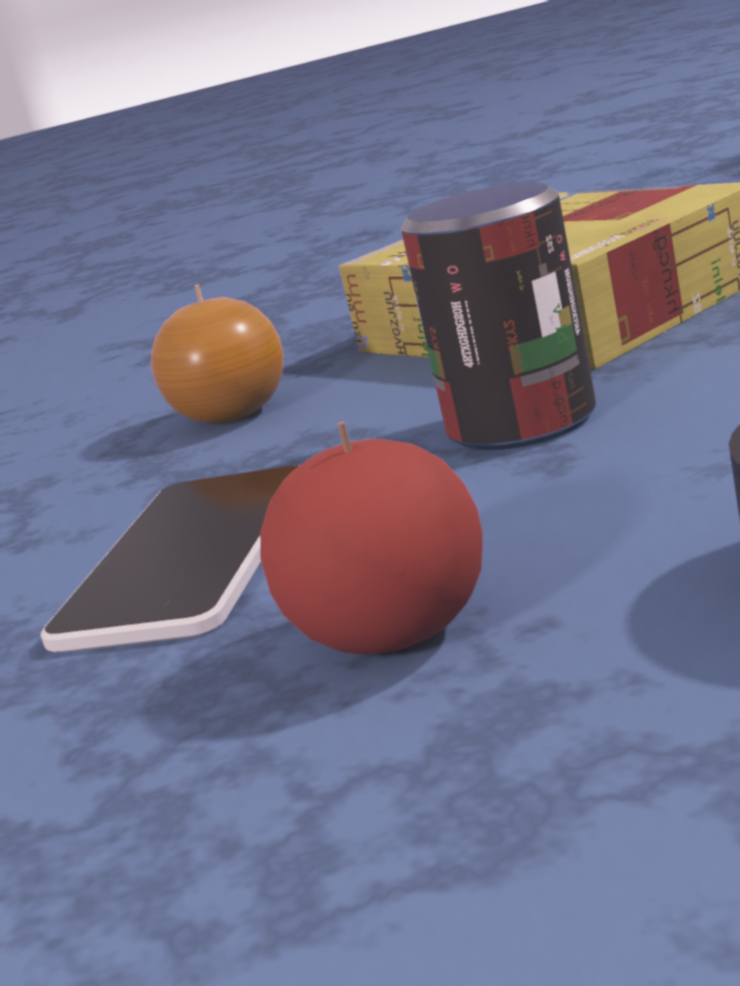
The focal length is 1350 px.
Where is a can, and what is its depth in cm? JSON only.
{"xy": [500, 315], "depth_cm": 60.0}
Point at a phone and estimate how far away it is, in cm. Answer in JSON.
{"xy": [171, 566], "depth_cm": 56.5}
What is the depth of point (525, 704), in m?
0.414
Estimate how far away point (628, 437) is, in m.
0.606
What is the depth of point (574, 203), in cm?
84.5
